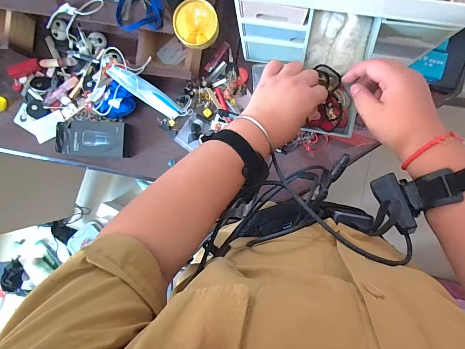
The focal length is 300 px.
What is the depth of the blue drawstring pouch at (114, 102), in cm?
67.9
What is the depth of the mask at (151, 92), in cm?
64.8
